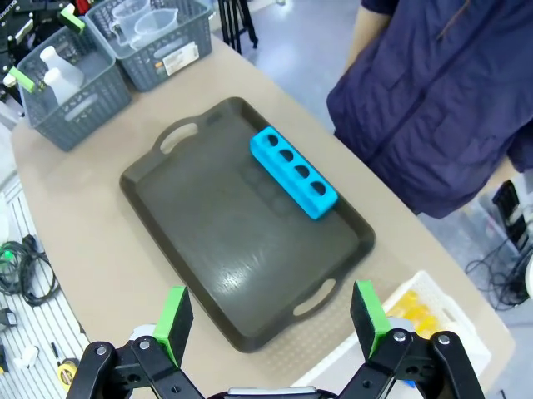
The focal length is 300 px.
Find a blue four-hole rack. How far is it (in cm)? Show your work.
Location: (293, 172)
Edge pixels: (256, 134), (328, 209)
Size in pixels = √((328 − 256)² + (209 − 134)²) = 104 px
Actual size ≈ 17.3 cm
Depth = focal length × actual size ÷ size in pixels = 300 × 17.3 ÷ 104 = 49.9 cm
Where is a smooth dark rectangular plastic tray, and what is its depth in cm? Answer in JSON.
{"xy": [208, 250], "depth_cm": 49.0}
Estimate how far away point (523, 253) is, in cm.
120.7
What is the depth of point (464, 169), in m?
0.470
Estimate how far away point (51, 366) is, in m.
0.529
